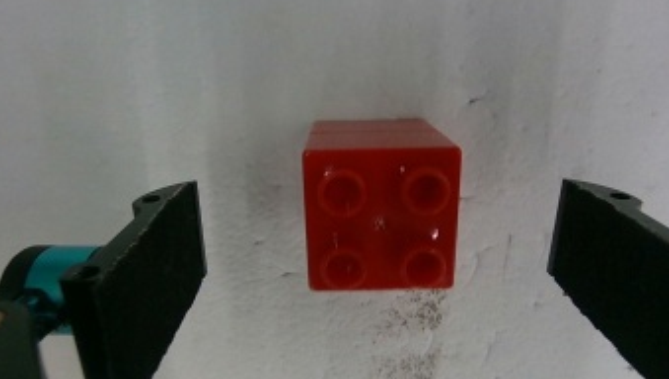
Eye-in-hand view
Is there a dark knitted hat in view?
no

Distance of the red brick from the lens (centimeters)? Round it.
around 9 centimeters

